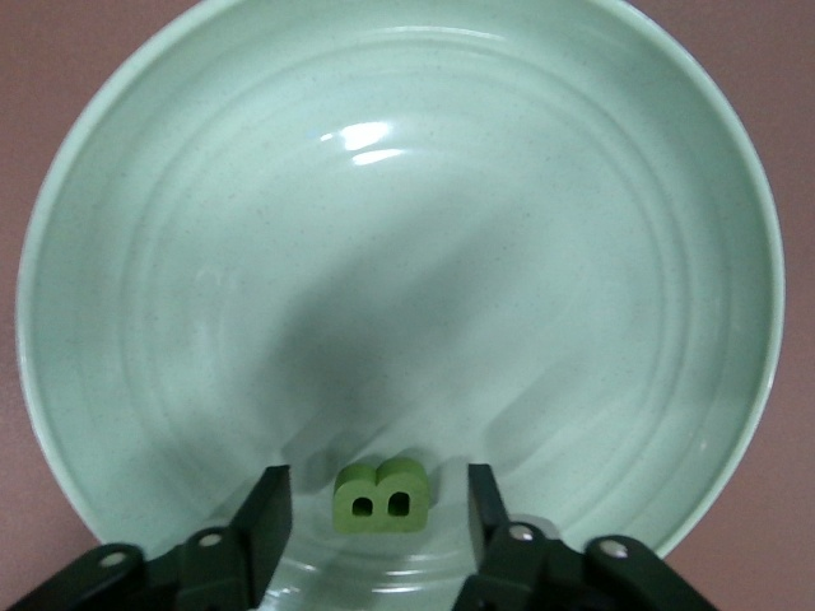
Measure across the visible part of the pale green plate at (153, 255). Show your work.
Real size ≈ 19.1 cm
Edge pixels: (18, 305), (783, 305)
Size in pixels = 783 − 18 = 765 px
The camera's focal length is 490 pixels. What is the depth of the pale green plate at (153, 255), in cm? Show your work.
Depth = focal length × real size / size in pixels = 490 × 19.1 / 765 = 12.2 cm
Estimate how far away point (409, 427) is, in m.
0.16
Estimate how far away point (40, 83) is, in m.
0.12
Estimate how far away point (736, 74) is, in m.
0.14
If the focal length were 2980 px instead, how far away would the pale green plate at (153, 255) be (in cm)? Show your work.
Depth = focal length × real size / size in pixels = 2980 × 19.1 / 765 = 74.4 cm
